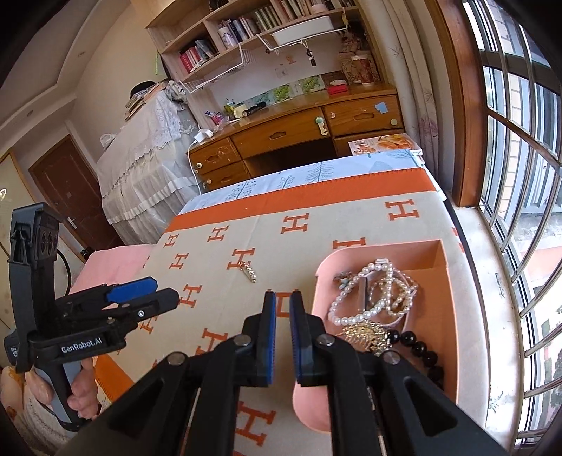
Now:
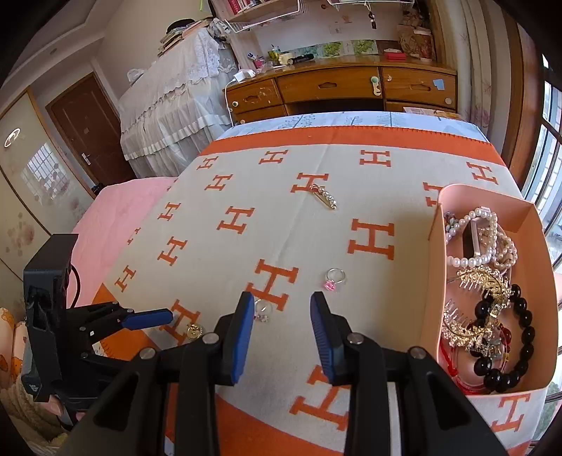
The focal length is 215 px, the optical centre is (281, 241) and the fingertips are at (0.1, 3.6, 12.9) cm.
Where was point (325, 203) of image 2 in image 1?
[248, 277]
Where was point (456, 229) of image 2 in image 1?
[351, 286]
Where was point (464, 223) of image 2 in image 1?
[358, 280]
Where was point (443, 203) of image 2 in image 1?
[325, 272]
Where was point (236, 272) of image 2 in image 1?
[190, 338]
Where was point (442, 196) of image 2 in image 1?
[324, 266]
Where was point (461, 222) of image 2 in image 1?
[354, 280]
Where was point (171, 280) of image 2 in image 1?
[150, 346]
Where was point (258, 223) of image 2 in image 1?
[204, 299]
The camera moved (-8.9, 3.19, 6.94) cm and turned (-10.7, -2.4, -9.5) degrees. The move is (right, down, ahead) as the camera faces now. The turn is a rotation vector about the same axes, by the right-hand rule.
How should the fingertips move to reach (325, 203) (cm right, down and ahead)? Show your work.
In image 1: (248, 277)
Lens distortion: small
Corrected for the turn = (248, 277) rotated by (10.7, 2.4, 9.5) degrees = (255, 232)
Disparity in x = 255 - 325 = -70 px
Pixels from centre = 255 - 281 = -26 px
Depth = (focal length * move right - pixels from centre * move ahead) / disparity = (215 * (-8.9) - (-26) * 6.94) / (-70) = (-1913.5 - (-180.44)) / (-70) = -1733.06 / (-70) = 24.8 cm
Right of the camera ≈ 5.2 cm
Down from the camera ≈ -4.5 cm
From the fingertips = (right, down, depth) - fingertips = (5.2, -4.5, 24.8) - (0.1, 3.6, 12.9) = (5.1, -8.1, 11.9) cm
Between the fingers? no
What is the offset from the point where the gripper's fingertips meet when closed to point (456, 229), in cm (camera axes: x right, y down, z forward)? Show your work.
In image 1: (351, 286)
Lens distortion: too large to triangulate
Depth ≈ 15.5 cm
Right of the camera ≈ 16.8 cm
Down from the camera ≈ -1.2 cm
From the fingertips = (right, down, depth) - fingertips = (16.8, -1.2, 15.5) - (0.1, 3.6, 12.9) = (16.7, -4.8, 2.6) cm
Between the fingers? no
